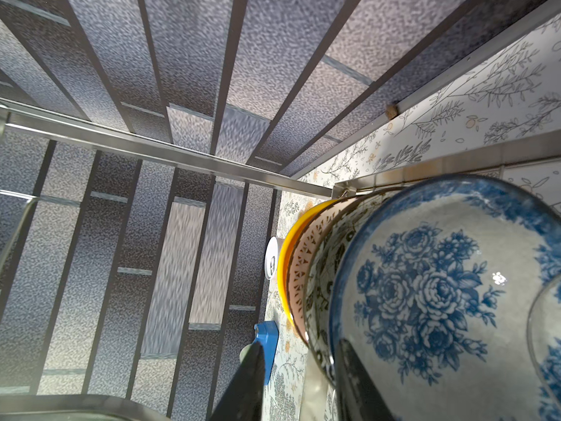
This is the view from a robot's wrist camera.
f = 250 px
In which direction and by how much should the end effector translate sideways to align with the blue-and-white floral bowl at pixel [449, 263] (inches)? Answer: 3.2 inches right.
Please find the distance between the yellow bowl at pixel [294, 234] and the gripper's fingertips. I need it in inches. Answer: 3.8 inches.
Ignoring left-right and up-down, how far ahead of the fingers along the gripper's axis is the blue-and-white floral bowl at pixel [449, 263] (inches)? Answer: 1.8 inches.
